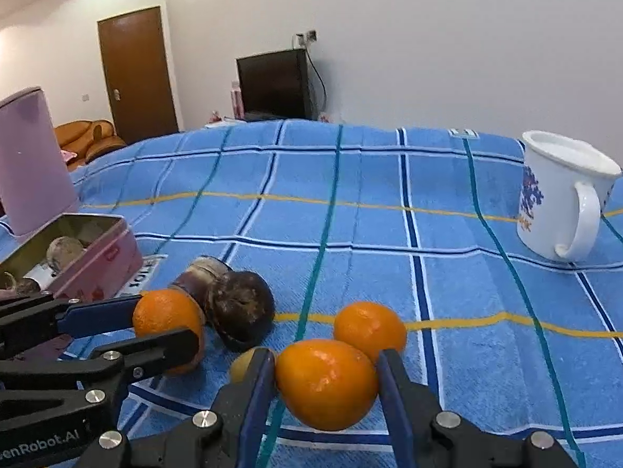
If the picture were mirrored vertically, on which side of the mug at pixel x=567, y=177 would the dark wrinkled fruit at pixel x=238, y=304 show up, right or left?
left

Picture this frame reflected across its vertical center line. On which side of the dark wrinkled fruit at pixel x=238, y=304, left or right, does the mug land?
left

